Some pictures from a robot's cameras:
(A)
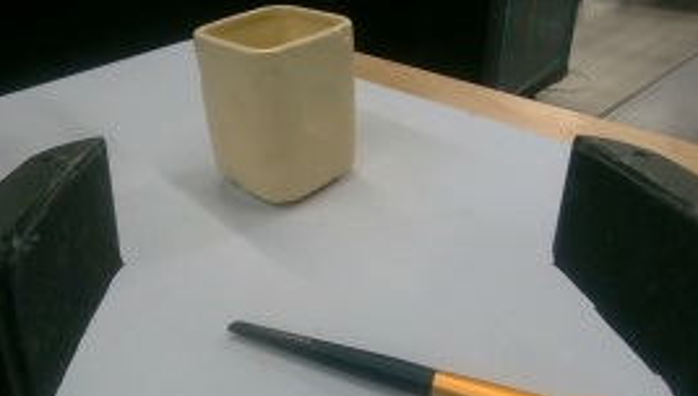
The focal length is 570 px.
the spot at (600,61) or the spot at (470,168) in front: spot at (470,168)
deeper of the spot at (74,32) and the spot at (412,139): spot at (74,32)
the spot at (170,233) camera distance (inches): 14
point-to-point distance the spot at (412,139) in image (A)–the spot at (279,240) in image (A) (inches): 6
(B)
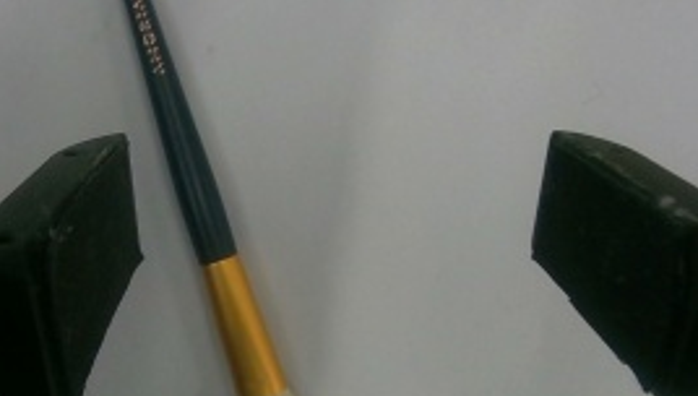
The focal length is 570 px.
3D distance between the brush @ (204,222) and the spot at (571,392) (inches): 6
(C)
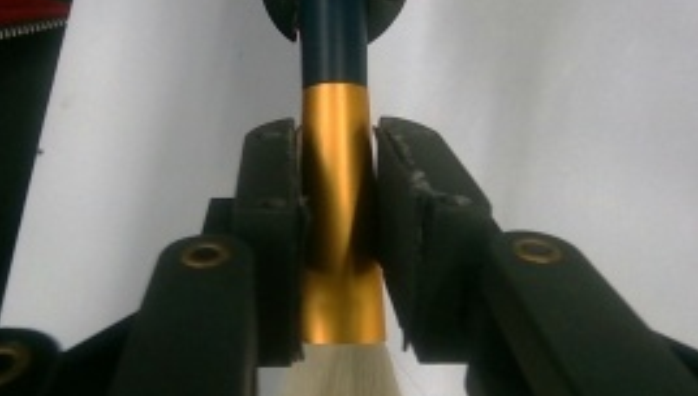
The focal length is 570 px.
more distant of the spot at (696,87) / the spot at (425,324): spot at (696,87)
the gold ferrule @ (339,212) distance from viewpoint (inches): 4
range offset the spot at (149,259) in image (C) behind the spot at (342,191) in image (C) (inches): 4
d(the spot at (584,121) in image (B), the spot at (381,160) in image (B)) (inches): 3
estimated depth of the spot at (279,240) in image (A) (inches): 14
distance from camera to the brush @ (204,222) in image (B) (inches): 7
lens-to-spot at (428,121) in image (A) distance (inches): 19
